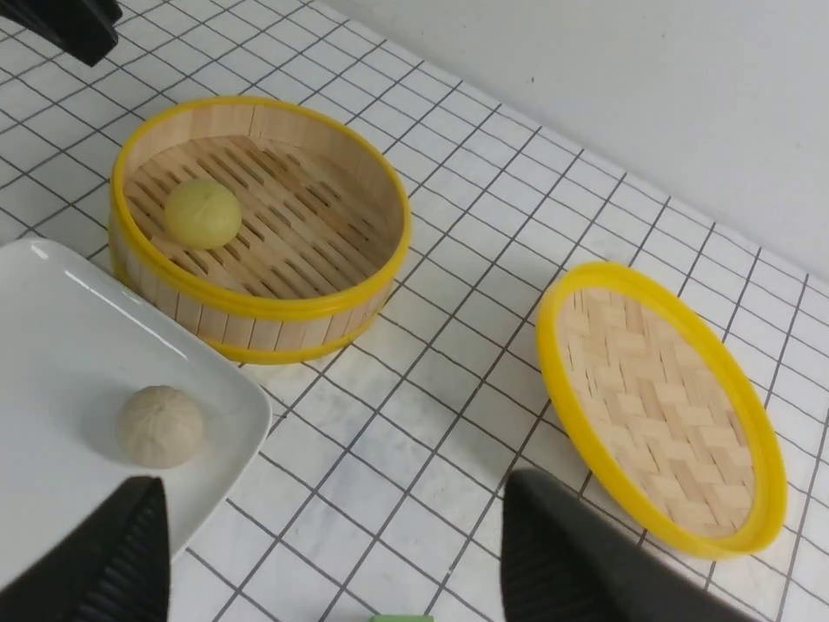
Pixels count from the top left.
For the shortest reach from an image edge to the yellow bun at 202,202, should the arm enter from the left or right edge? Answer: Left
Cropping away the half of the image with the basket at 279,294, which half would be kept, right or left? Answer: Right
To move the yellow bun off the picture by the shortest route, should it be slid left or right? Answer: Left
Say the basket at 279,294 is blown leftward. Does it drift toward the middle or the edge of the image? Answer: The edge
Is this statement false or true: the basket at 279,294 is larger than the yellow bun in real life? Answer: True
